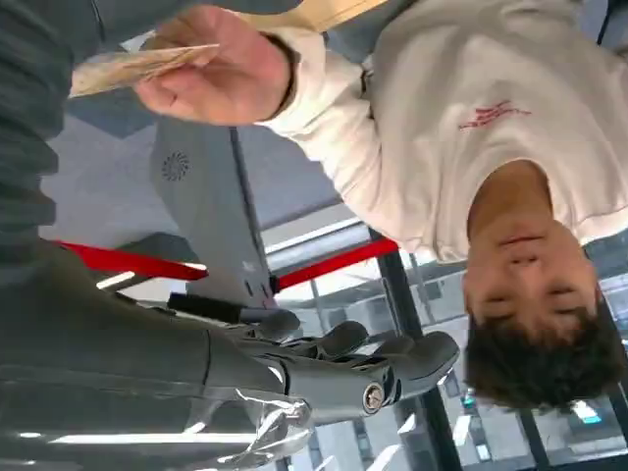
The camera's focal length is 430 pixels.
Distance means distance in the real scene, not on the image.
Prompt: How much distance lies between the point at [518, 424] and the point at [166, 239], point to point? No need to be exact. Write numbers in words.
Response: Ten feet

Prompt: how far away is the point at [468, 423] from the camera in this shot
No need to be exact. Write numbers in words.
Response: Eleven feet

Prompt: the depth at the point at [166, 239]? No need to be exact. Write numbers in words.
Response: Eleven feet

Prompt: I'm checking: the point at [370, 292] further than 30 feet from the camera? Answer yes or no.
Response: No

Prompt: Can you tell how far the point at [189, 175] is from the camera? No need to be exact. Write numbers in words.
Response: Four feet

